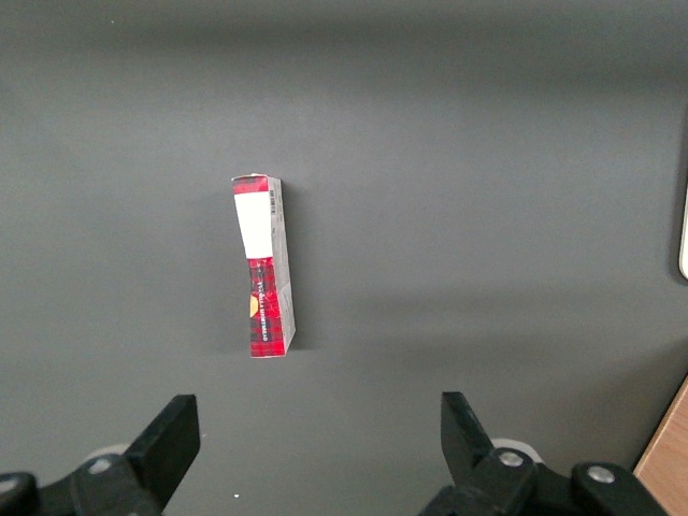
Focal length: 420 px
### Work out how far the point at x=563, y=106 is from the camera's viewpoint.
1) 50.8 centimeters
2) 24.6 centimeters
1

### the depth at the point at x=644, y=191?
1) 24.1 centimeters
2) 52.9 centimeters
2

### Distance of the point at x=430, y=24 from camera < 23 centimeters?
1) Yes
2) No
2

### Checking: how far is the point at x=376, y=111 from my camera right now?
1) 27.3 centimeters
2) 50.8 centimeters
2

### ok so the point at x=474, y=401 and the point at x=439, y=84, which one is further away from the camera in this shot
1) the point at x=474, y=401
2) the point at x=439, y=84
1

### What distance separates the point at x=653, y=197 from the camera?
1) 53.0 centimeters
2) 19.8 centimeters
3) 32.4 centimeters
1

